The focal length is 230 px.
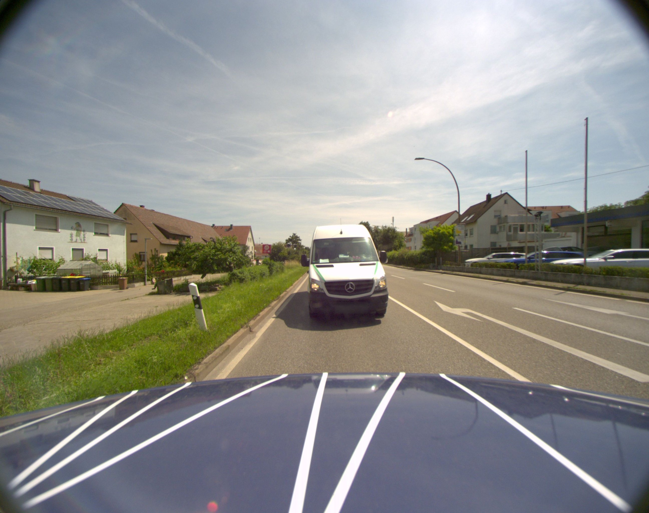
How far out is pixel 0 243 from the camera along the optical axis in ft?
56.4

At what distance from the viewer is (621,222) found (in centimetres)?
1648

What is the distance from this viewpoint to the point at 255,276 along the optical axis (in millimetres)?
16586

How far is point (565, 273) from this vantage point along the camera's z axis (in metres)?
10.4

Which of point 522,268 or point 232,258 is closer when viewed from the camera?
point 522,268

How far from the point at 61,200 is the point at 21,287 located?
11007mm

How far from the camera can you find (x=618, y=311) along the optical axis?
614cm

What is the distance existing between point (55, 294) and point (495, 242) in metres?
53.2

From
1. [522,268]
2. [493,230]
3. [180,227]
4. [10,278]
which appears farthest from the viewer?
[180,227]

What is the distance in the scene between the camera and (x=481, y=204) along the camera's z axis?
43925 mm

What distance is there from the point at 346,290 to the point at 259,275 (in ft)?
46.7

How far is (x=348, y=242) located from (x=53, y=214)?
28787mm

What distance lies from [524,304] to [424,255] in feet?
61.6

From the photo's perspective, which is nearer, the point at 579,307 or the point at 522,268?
the point at 579,307

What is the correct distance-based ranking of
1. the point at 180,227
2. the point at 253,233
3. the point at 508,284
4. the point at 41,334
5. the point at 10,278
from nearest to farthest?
the point at 41,334 → the point at 508,284 → the point at 10,278 → the point at 180,227 → the point at 253,233

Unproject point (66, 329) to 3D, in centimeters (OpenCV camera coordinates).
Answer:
(-862, 232, 759)

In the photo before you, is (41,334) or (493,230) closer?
(41,334)

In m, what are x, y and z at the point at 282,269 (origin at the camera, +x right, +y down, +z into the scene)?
(-5.31, 1.26, 27.79)

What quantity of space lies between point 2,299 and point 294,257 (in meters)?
32.4

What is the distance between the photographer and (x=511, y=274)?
43.1 feet

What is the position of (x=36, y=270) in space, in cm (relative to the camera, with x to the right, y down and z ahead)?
(-2336, 93, 1841)

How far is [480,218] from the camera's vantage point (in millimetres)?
38724

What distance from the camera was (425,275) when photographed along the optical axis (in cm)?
1771
